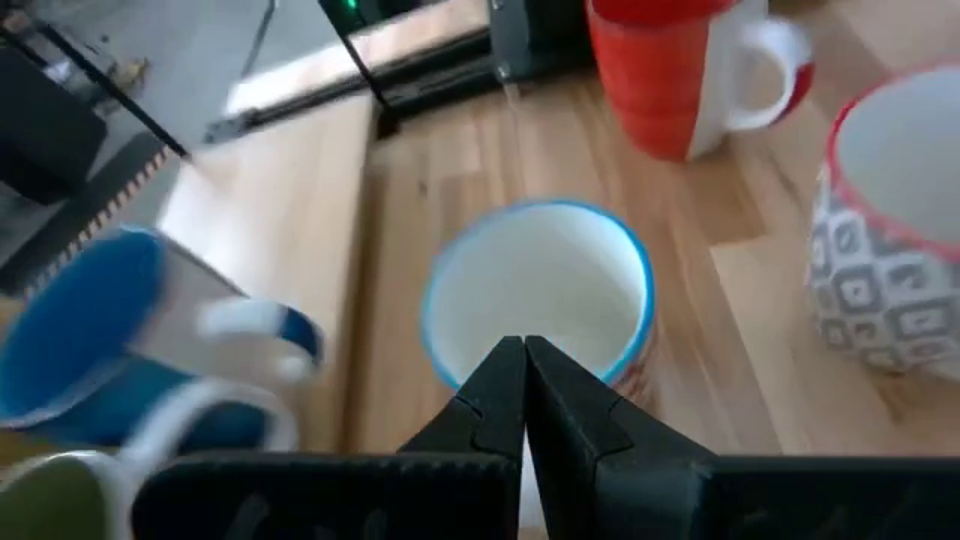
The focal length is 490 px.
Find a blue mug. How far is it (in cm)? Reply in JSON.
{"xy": [177, 314], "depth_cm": 17.9}
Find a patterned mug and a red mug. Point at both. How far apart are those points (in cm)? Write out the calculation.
Patterned mug: at (885, 237), depth: about 14.5 cm
Red mug: at (671, 51), depth: about 23.3 cm
Offset across the image: about 10.1 cm
Depth offset = 23.3 - 14.5 = 8.8 cm
Distance = sqrt(offset across the image^2 + depth offset^2) = sqrt(10.1^2 + 8.8^2) = 13.4 cm
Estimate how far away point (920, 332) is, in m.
0.166
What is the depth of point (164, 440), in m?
0.170
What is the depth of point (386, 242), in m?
0.365
